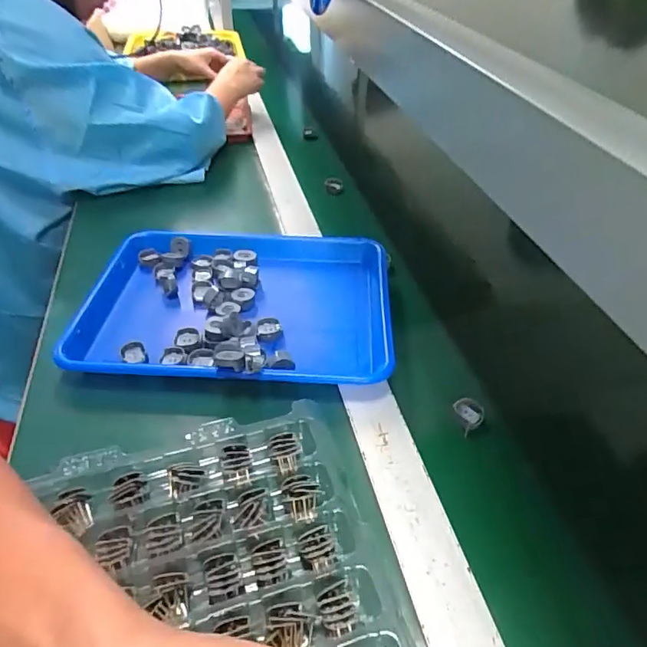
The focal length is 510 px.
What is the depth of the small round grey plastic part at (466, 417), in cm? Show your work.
Opposite edges: (462, 397), (476, 429)
Real size ≈ 3.4 cm
Apparent size = √((476 - 462)² + (429 - 397)²) = 35 px
Depth = focal length · real size / apparent size = 510 · 3.4 / 35 = 49.5 cm
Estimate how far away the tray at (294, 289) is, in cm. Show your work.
Opposite edges: (59, 340), (393, 351)
Real size ≈ 38.1 cm
Apparent size = √((393 - 59)² + (351 - 340)²) = 334 px
Depth = focal length · real size / apparent size = 510 · 38.1 / 334 = 58.2 cm
